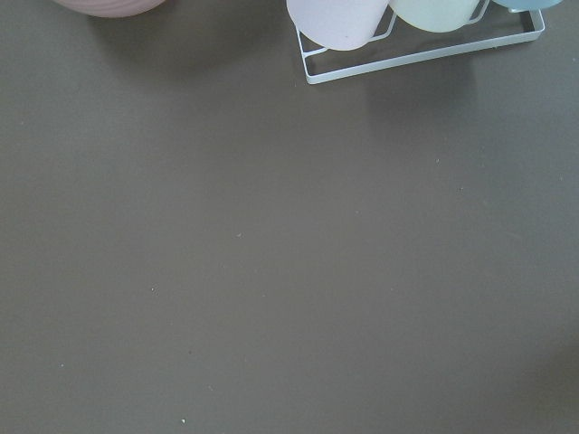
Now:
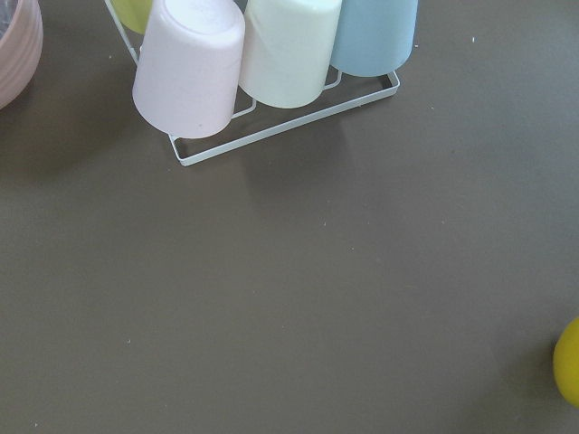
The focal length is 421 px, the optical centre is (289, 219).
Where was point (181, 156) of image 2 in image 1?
[309, 73]
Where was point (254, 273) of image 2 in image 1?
[361, 195]
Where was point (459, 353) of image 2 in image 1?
[550, 307]
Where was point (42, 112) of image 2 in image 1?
[187, 16]
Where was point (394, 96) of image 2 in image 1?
[535, 41]
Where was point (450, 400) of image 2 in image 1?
[531, 348]
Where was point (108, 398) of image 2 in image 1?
[215, 279]
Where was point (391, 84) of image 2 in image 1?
[533, 28]
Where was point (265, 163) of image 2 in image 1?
[388, 91]
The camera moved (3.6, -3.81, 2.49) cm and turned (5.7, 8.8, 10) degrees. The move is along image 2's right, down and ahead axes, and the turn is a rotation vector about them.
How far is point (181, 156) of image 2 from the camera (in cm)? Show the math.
Same point in image 1: (309, 73)
Lens distortion: small
With the camera's turn undone = (309, 73) rotated by (-5.7, -8.8, -10) degrees = (223, 122)
Shift in x = 223 - 181 = 42 px
Pixels from centre = 223 - 289 = -66 px
Depth = (focal length * move right - pixels from centre * move ahead) / shift = (421 * 3.6 - (-66) * 2.49) / 42 = (1515.6 - (-164.34)) / 42 = 1679.94 / 42 = 40.0 cm
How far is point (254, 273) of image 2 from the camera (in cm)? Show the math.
Same point in image 1: (361, 195)
Lens distortion: small
With the camera's turn undone = (361, 195) rotated by (-5.7, -8.8, -10) degrees = (294, 230)
Shift in y = 230 - 273 = -43 px
Pixels from centre = 230 - 219 = 11 px
Depth = (focal length * move down - pixels from centre * move ahead) / shift = (421 * (-3.81) - 11 * 2.49) / (-43) = (-1604.01 - 27.39) / (-43) = -1631.4 / (-43) = 37.9 cm
